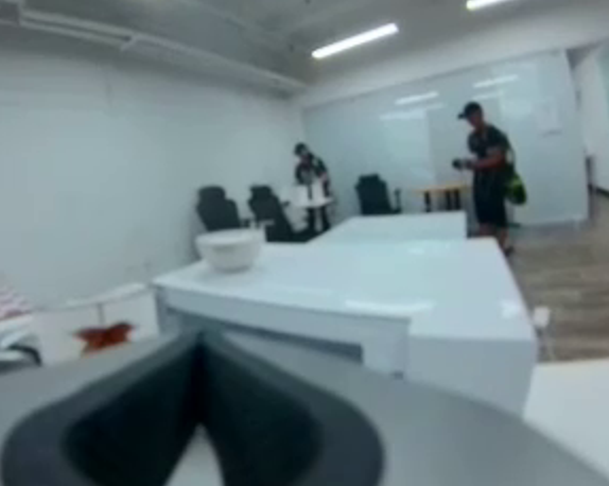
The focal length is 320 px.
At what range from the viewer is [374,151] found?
545.6cm

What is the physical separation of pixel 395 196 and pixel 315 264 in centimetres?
490.0

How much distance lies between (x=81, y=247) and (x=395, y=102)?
5082mm

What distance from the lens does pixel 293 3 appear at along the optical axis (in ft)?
13.641

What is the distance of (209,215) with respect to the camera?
10.983 ft

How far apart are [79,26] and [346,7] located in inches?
153.33

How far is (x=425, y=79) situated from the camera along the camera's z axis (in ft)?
15.728

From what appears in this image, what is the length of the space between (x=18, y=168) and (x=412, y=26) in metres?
5.933

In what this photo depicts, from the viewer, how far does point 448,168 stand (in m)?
4.936

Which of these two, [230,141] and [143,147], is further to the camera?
[230,141]

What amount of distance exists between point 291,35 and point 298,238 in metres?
3.721

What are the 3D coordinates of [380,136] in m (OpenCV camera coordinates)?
(1.346, -1.734, 5.358)

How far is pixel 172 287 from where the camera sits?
1.345 ft

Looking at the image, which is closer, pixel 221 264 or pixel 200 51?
pixel 221 264

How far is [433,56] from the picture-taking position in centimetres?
464.9

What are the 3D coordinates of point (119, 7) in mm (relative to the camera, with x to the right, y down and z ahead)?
(-1943, -2660, 2533)

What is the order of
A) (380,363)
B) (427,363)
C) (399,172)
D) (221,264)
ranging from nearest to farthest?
(427,363) < (380,363) < (221,264) < (399,172)

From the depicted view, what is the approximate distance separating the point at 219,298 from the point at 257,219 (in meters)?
3.380

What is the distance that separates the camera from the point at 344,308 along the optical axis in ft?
1.040

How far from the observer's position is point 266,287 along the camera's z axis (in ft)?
1.286

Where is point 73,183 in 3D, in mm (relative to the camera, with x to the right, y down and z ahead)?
(-2212, -517, 2495)

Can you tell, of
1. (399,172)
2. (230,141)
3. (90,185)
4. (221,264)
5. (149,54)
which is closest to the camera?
(221,264)

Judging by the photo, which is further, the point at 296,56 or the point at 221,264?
the point at 296,56
